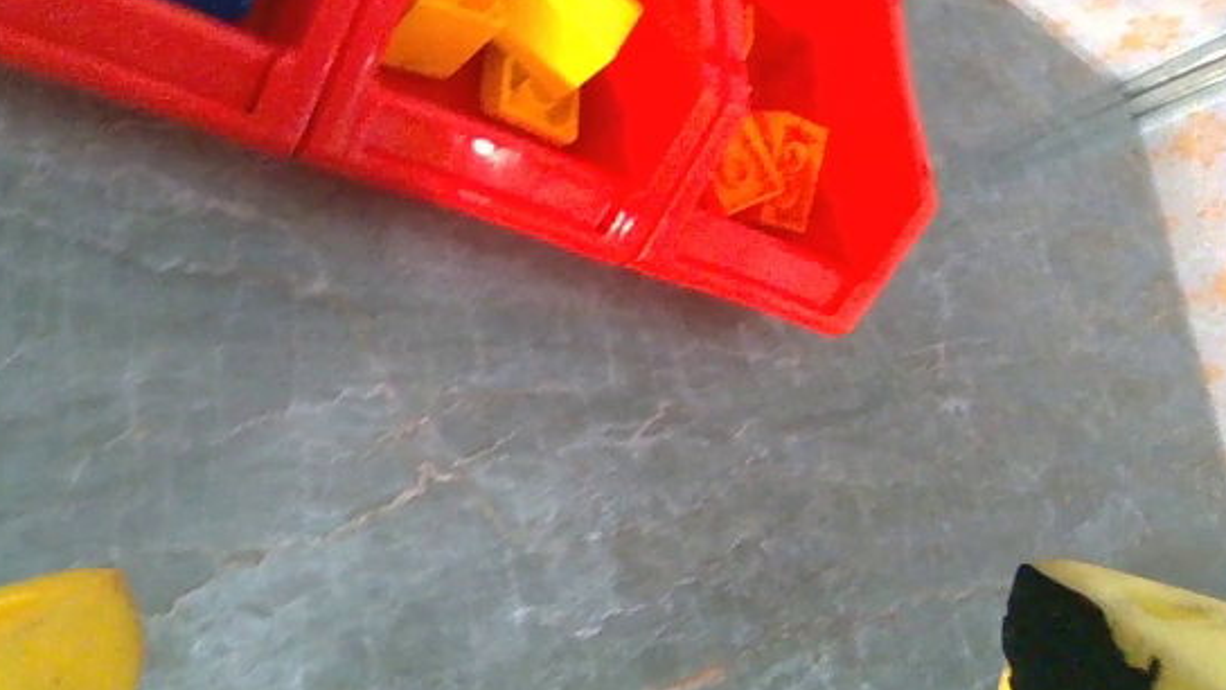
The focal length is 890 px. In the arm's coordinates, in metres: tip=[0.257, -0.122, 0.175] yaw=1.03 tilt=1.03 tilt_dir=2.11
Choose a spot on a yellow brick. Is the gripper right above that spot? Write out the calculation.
Yellow brick: pixel (458, 10)
Spot straight below the gripper: (152, 639)
Offset right in the image ≈ 0.051 m
Offset up in the image ≈ 0.186 m
Image right, in the arm's axes = (cos(yaw), sin(yaw)) = (cos(1.03), sin(1.03)) = (0.515, 0.857)
Image up, in the arm's axes = (-sin(yaw), cos(yaw)) = (-0.857, 0.515)
Move = offset right × image right + offset up × image up = 0.051 × (0.515, 0.857) + 0.186 × (-0.857, 0.515) = (-0.133, 0.139) m
Goal = tip + move = (0.257, -0.122) + (-0.133, 0.139) = (0.124, 0.017) m
Distance to move = √((-0.133)² + 0.139²) = 0.192 m
Lined up (within 0.02 m)? 0.192 ≥ 0.02, so no
